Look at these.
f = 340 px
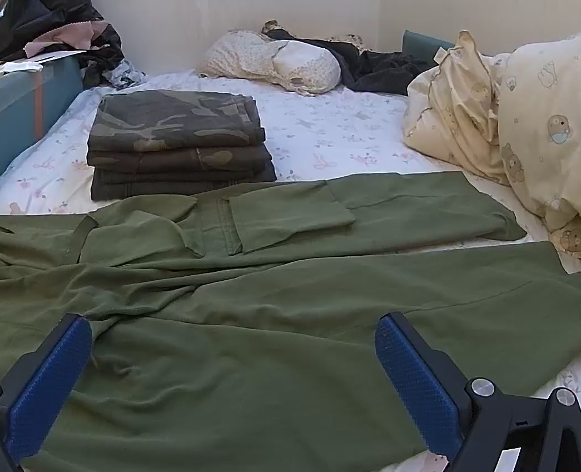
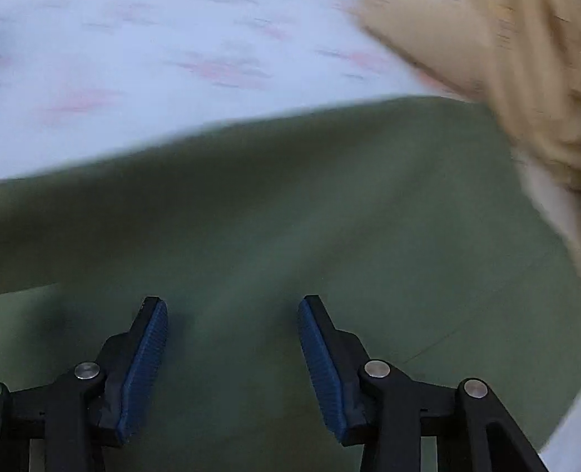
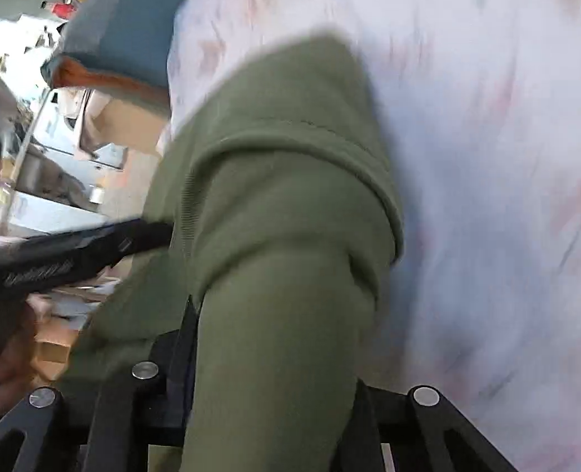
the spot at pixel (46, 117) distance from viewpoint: 202 cm
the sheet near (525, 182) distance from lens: 14 cm
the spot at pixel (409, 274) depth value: 17 cm
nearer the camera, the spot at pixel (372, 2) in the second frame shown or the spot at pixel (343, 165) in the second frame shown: The spot at pixel (343, 165) in the second frame shown
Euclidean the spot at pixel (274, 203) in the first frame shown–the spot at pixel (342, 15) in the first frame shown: 146 cm
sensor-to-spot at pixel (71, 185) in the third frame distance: 230 cm
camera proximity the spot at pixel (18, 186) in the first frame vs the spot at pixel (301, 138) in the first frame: The spot at pixel (18, 186) in the first frame
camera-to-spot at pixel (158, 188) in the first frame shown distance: 50 cm
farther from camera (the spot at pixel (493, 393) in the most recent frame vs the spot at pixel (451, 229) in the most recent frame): The spot at pixel (451, 229) in the most recent frame
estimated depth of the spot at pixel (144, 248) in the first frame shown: 40 cm
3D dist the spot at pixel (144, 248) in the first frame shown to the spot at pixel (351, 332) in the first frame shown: 27 cm
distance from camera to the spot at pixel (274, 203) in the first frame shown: 50 cm
